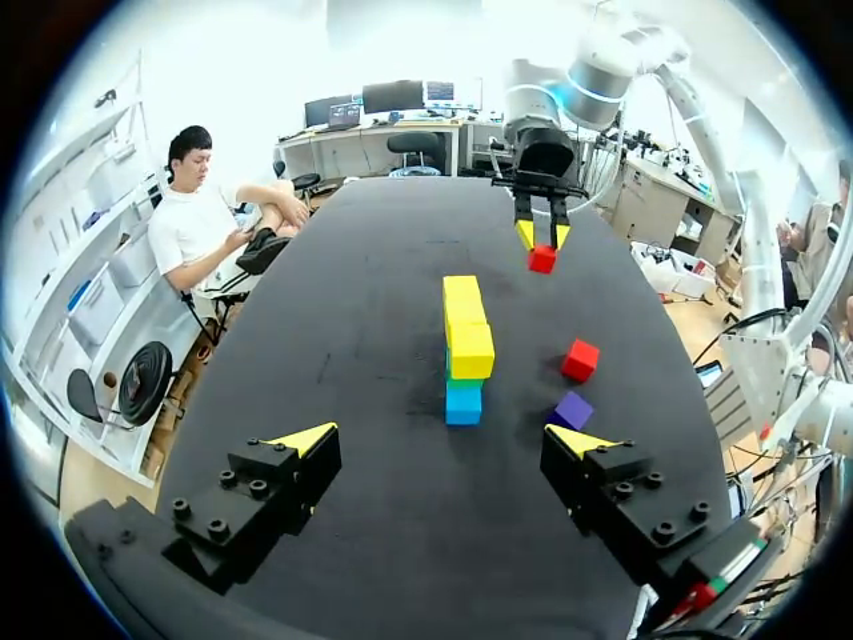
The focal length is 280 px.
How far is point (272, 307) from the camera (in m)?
0.357
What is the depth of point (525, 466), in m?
0.221
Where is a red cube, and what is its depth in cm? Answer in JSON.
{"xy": [581, 359], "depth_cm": 26.4}
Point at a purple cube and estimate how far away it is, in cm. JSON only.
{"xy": [573, 412], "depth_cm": 22.4}
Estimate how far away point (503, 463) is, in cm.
22.4
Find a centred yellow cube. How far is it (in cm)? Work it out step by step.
Position in the image: (472, 347)
Edge pixels: (471, 324), (471, 379)
Size in pixels = 379 − 324 = 55 px
Real size ≈ 4.1 cm
Depth = focal length × real size / size in pixels = 280 × 4.1 / 55 = 20.9 cm
